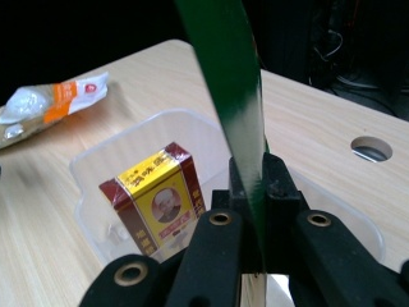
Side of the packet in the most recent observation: left.
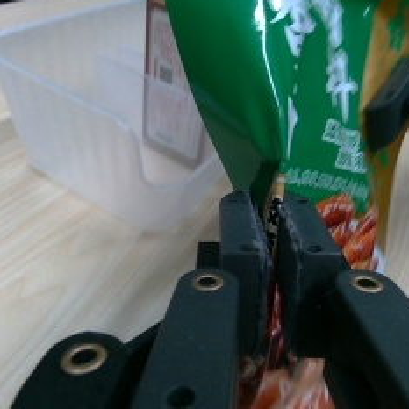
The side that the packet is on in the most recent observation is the right.
